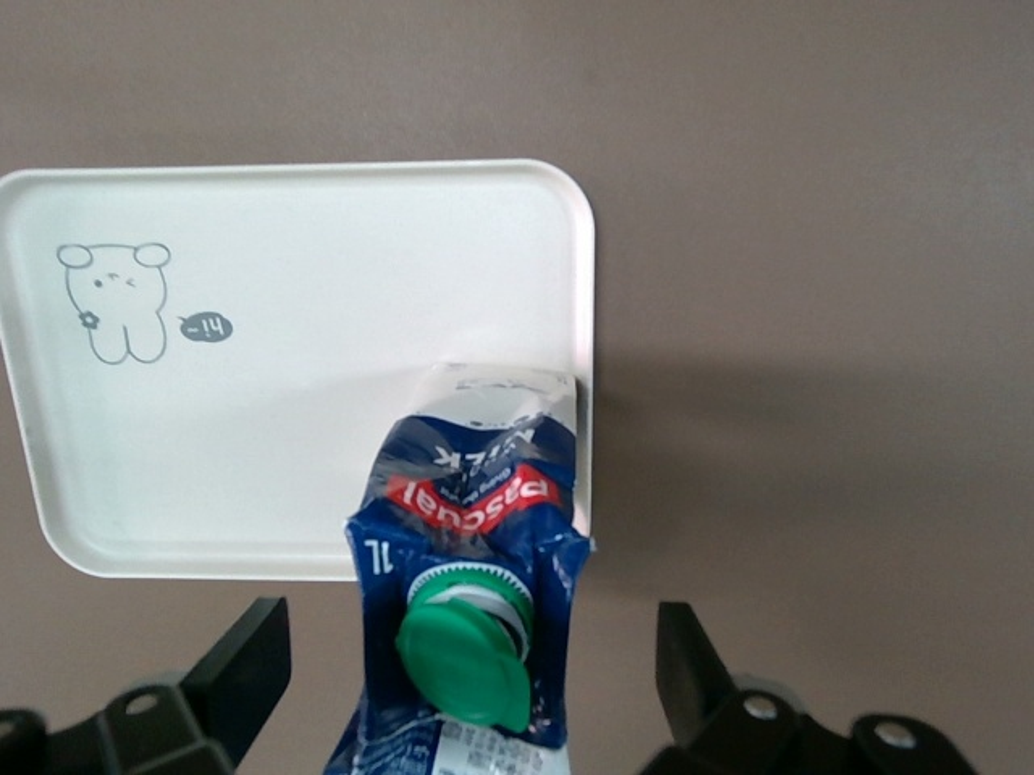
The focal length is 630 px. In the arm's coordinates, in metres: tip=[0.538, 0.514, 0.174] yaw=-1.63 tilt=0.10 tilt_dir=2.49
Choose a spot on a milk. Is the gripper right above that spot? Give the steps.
Milk: at (469, 502)
Going straight down, the gripper lands at: (479, 617)
Offset right in the image ≈ -0.004 m
Offset up in the image ≈ 0.029 m
Image right, in the arm's axes = (cos(yaw), sin(yaw)) = (cos(-1.63), sin(-1.63)) = (-0.059, -0.998)
Image up, in the arm's axes = (-sin(yaw), cos(yaw)) = (0.998, -0.059)
Move = offset right × image right + offset up × image up = -0.004 × (-0.059, -0.998) + 0.029 × (0.998, -0.059) = (0.029, 0.002) m
New position = tip + move = (0.538, 0.514) + (0.029, 0.002) = (0.567, 0.516) m
Length of the move = √(0.029² + 0.002²) = 0.029 m
Lined up (within 0.02 m)? 0.029 ≥ 0.02, so no
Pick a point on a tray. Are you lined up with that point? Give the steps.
Tray: at (291, 420)
Going straight down, the gripper lands at: (479, 617)
Offset right in the image ≈ -0.121 m
Offset up in the image ≈ 0.010 m
Image right, in the arm's axes = (cos(yaw), sin(yaw)) = (cos(-1.63), sin(-1.63)) = (-0.059, -0.998)
Image up, in the arm's axes = (-sin(yaw), cos(yaw)) = (0.998, -0.059)
Move = offset right × image right + offset up × image up = -0.121 × (-0.059, -0.998) + 0.010 × (0.998, -0.059) = (0.017, 0.120) m
New position = tip + move = (0.538, 0.514) + (0.017, 0.120) = (0.555, 0.634) m
Length of the move = √(0.017² + 0.120²) = 0.121 m
Lined up (within 0.02 m)? 0.121 ≥ 0.02, so no
